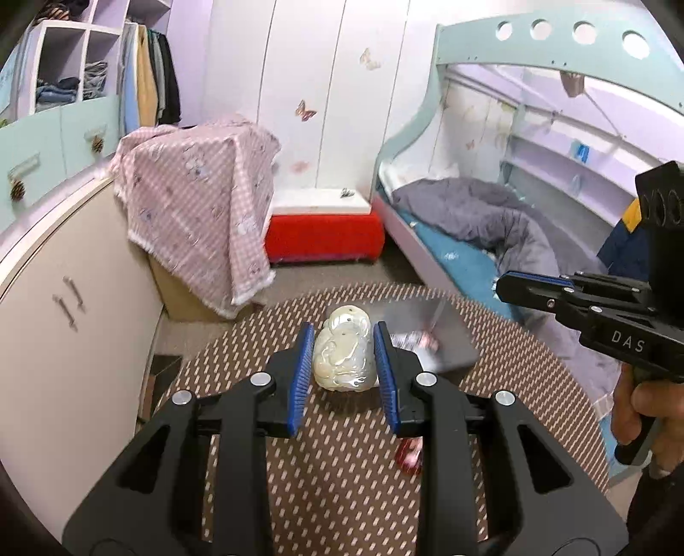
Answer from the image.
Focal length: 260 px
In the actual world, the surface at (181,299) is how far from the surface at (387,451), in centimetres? 111.0 centimetres.
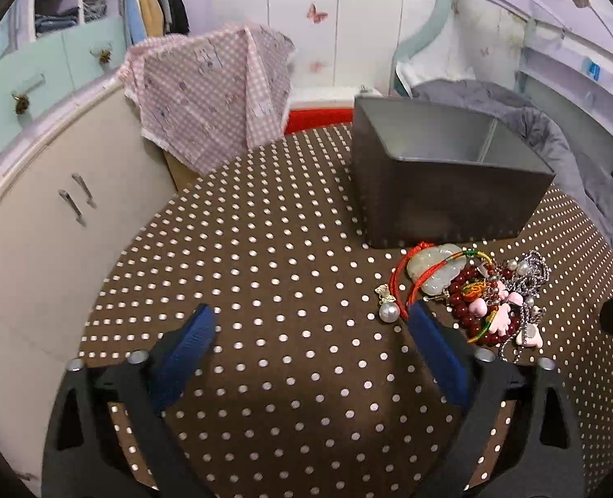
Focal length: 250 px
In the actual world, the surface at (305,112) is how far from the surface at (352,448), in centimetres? 132.6 centimetres.
